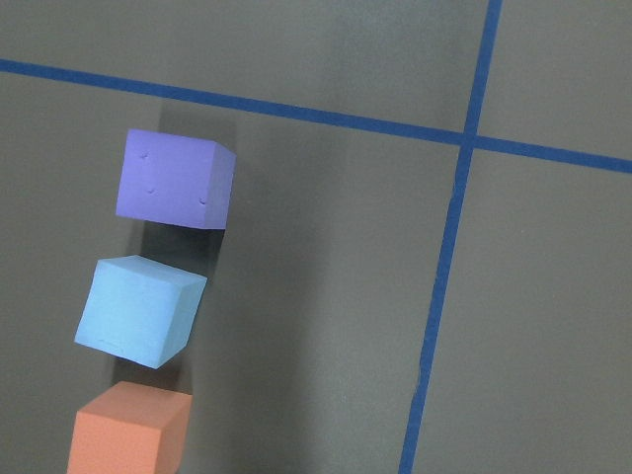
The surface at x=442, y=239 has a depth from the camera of 35.8 cm.
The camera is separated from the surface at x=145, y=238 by 37.0 cm.
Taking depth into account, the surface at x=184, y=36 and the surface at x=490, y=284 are 31.3 cm apart.
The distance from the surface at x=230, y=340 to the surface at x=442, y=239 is 18.8 cm.
